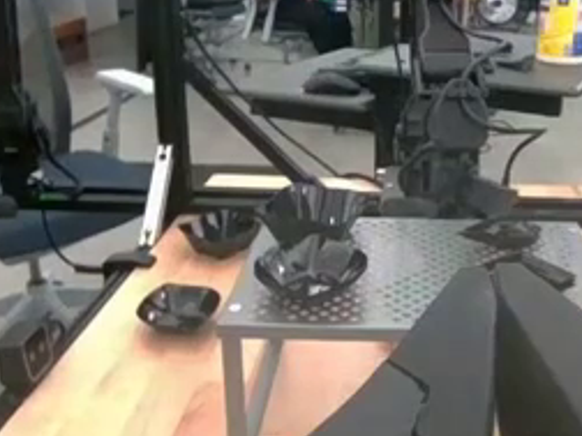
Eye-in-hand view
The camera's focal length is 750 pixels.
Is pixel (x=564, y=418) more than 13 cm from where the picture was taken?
No
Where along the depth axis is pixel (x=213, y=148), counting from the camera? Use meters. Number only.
1.166
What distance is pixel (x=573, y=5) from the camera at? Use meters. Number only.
1.400
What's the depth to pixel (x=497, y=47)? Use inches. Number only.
61.4
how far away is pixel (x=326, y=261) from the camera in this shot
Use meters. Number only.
0.623
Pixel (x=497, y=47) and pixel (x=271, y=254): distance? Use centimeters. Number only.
110.2
